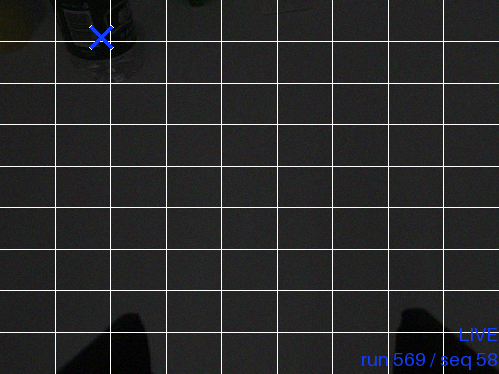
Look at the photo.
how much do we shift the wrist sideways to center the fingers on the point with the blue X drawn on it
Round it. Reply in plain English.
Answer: Laterally, the point with the blue X drawn on it lies away from the gripper tips by 12 centimeters to the left.
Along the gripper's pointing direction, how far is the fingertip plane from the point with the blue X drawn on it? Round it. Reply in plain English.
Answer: The fingertips would draw even with the point with the blue X drawn on it after a forward move of 31 centimeters.
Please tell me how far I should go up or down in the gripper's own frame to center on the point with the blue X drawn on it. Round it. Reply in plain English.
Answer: In the wrist view, the vertical jog that puts the tool tip in line with the point with the blue X drawn on it is 5 centimeters up.
